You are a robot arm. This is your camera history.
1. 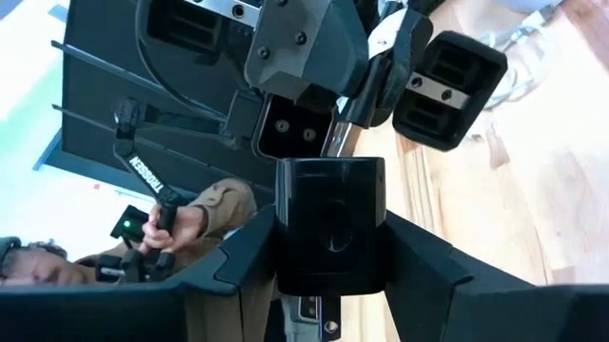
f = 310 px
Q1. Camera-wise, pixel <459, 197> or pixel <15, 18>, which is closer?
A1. Pixel <459, 197>.

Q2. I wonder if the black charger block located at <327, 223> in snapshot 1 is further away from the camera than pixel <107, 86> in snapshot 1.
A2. Nope.

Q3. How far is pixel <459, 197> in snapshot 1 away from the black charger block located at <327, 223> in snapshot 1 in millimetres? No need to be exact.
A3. Approximately 303 millimeters.

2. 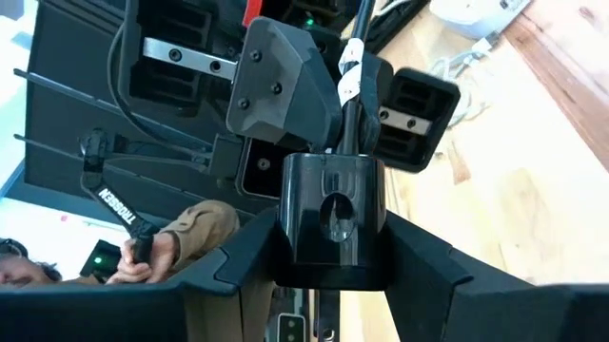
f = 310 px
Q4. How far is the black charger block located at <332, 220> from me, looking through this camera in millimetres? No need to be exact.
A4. Approximately 88 millimeters.

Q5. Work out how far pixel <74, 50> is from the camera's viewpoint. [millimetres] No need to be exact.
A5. Approximately 1427 millimeters.

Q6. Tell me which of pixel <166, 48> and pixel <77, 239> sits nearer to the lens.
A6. Pixel <166, 48>.

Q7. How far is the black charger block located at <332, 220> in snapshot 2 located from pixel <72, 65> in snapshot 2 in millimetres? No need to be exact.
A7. Approximately 1838 millimeters.

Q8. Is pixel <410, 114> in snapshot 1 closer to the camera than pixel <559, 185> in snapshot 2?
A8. Yep.

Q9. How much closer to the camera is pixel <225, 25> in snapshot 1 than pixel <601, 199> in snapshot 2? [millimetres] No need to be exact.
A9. 67 millimeters.

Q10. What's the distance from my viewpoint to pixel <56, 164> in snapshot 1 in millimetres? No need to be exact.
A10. Approximately 2689 millimeters.

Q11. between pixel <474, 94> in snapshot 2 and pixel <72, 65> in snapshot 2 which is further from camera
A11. Pixel <72, 65> in snapshot 2.

